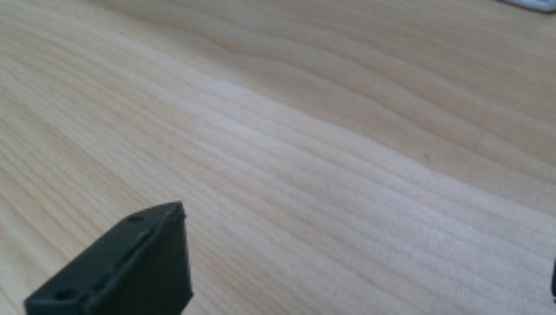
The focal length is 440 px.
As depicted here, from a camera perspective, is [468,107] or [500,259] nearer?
[500,259]

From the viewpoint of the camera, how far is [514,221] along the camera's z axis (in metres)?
0.125

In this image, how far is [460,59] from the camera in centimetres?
16.8

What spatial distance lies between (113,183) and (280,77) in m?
0.074

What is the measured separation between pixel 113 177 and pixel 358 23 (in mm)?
117

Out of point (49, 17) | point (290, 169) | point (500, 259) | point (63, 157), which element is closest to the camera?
point (500, 259)

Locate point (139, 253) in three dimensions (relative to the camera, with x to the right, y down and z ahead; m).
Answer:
(-0.023, 0.016, 0.075)

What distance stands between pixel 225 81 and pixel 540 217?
4.96 inches

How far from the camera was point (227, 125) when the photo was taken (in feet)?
0.550

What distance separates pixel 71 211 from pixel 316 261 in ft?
0.283

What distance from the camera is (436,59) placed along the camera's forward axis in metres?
0.171

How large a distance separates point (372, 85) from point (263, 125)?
4.5cm

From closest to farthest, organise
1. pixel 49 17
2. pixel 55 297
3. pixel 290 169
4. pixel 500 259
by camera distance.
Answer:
1. pixel 55 297
2. pixel 500 259
3. pixel 290 169
4. pixel 49 17

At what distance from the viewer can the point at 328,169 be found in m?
0.148

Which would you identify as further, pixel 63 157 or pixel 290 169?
pixel 63 157

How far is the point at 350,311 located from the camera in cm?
11.8

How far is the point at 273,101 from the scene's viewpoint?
0.560ft

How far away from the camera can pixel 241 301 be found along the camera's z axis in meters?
0.126

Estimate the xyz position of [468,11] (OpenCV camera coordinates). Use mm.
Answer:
(83, -64, 184)

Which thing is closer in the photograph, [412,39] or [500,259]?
[500,259]

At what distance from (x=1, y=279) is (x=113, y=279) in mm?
102

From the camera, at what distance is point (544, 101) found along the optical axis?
5.89 inches

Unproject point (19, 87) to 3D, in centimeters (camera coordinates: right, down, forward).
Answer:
(-10.7, -2.9, 19.9)
